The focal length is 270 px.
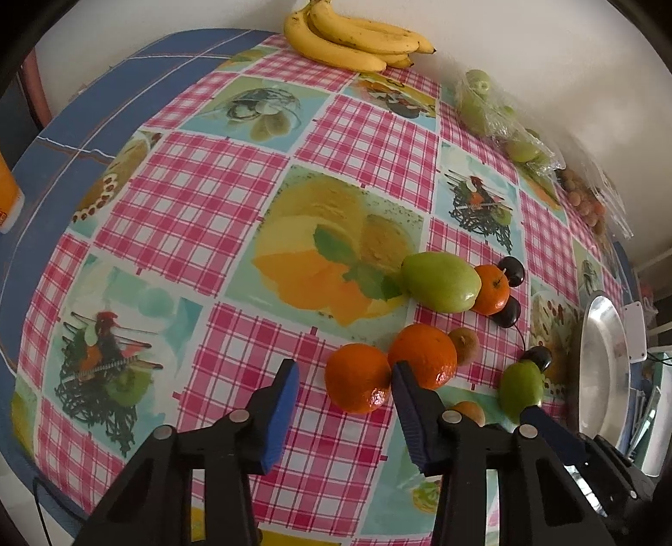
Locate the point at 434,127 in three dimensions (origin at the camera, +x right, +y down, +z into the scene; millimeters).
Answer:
(112, -171, 259)

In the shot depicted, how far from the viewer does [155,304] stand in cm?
13.3

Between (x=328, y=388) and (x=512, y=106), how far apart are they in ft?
1.570

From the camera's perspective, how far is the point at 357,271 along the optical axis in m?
0.170

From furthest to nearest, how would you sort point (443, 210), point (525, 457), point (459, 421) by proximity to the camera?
1. point (443, 210)
2. point (459, 421)
3. point (525, 457)

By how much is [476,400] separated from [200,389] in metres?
0.181

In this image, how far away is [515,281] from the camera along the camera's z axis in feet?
0.606

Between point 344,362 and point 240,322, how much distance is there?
64 mm

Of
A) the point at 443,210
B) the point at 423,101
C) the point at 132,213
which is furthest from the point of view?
the point at 423,101

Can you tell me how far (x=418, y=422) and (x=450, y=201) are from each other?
19.9 centimetres

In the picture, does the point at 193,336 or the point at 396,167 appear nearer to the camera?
the point at 193,336

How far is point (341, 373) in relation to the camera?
0.390 ft

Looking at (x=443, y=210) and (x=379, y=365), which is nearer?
(x=379, y=365)

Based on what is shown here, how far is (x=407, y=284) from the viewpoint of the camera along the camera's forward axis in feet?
0.524

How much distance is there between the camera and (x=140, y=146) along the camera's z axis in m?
0.171

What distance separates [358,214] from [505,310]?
133mm

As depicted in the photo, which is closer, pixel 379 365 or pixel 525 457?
pixel 525 457

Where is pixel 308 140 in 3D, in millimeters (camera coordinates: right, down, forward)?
(-24, -114, 206)

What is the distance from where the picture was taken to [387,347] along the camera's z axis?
0.156m

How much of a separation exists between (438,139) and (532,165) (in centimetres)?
16.1

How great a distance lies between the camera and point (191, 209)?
0.160 meters

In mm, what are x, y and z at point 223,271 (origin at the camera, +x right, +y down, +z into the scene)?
(-68, -2, 150)

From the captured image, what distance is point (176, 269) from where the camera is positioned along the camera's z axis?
143 millimetres
